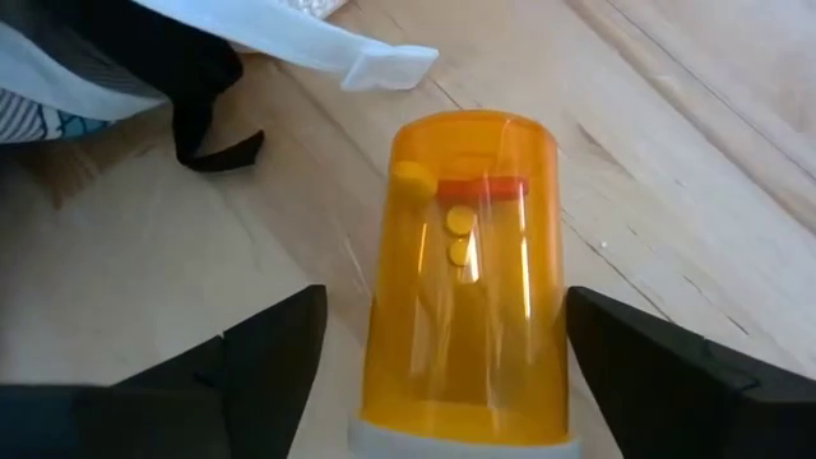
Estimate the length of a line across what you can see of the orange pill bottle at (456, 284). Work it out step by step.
Physical size ≈ 4.4 cm
Edge pixels: (376, 284), (562, 284)
Size in the image = 562 - 376 = 186 px
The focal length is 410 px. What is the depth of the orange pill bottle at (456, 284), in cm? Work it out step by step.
Depth = focal length * physical size / size in the image = 410 * 4.4 / 186 = 9.7 cm
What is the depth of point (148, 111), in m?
0.124
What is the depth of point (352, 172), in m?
0.119
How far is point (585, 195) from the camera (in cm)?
11.5
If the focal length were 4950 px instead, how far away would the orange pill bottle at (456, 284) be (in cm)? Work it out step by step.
Depth = focal length * physical size / size in the image = 4950 * 4.4 / 186 = 117.1 cm
